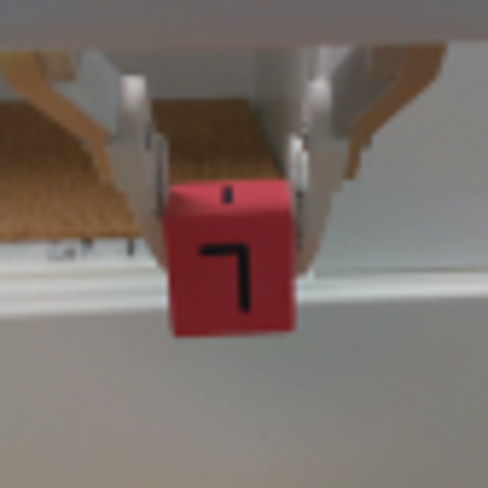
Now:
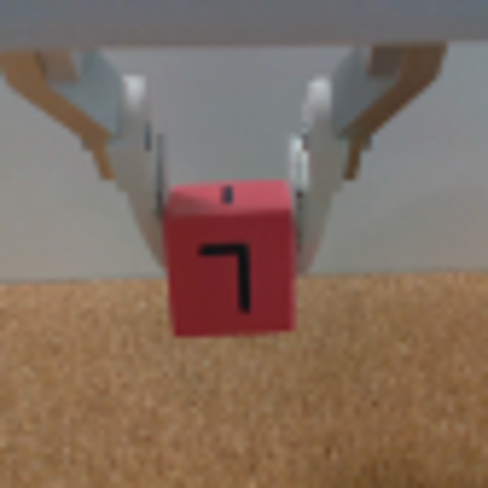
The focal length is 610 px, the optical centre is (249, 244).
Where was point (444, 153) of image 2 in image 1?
out of view
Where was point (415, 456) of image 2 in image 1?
out of view
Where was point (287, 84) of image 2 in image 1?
out of view
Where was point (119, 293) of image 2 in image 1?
out of view
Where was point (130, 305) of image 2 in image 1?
out of view
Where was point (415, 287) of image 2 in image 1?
out of view
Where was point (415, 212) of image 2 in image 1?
out of view
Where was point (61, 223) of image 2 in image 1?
out of view
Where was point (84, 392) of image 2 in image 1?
out of view
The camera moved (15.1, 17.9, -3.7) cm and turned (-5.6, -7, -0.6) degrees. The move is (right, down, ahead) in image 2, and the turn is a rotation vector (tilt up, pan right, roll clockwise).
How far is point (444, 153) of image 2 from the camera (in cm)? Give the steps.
Same point in image 1: out of view, so can't triangulate
Depth ≈ 36.5 cm
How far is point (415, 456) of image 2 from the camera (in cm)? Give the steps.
Same point in image 1: out of view, so can't triangulate
Depth ≈ 27.9 cm
